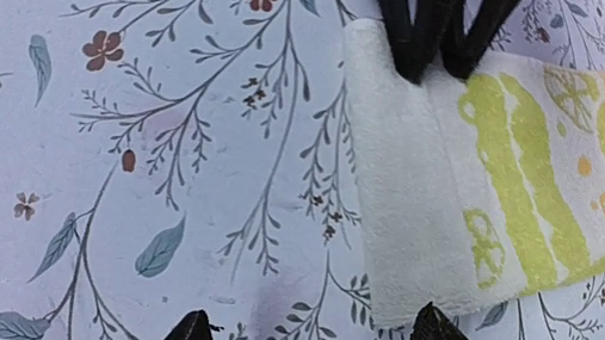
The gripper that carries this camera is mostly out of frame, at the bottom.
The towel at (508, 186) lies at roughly 171 mm from the camera.
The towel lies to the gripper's right.
